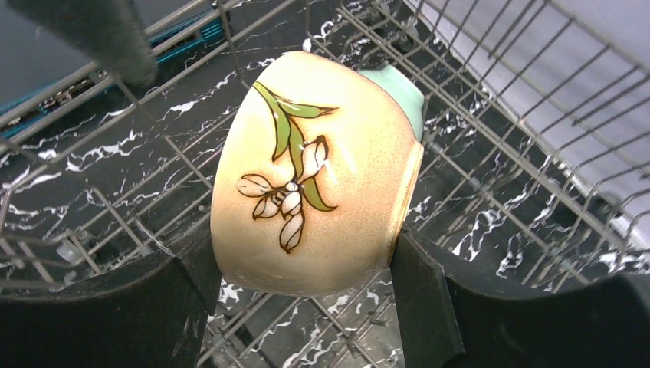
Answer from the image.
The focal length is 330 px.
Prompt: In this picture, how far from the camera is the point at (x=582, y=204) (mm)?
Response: 411 mm

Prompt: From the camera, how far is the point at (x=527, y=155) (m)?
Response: 0.432 m

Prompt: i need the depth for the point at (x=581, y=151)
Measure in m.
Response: 0.400 m

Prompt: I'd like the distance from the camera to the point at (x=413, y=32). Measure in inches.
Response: 18.6 in

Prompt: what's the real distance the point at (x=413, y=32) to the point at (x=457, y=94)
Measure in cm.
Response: 11.1 cm

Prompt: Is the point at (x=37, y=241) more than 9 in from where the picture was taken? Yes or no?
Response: yes

